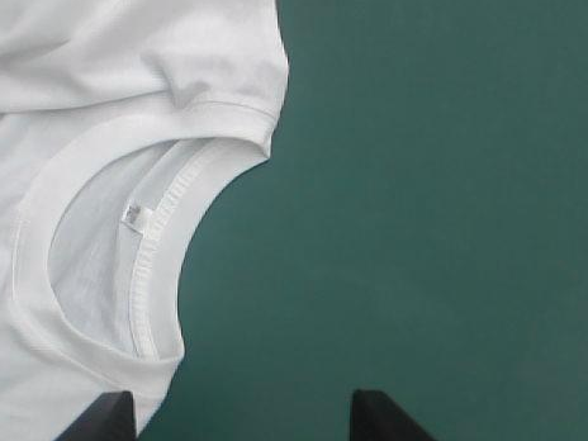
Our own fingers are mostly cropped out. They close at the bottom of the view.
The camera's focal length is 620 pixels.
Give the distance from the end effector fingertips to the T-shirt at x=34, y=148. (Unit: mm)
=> 294
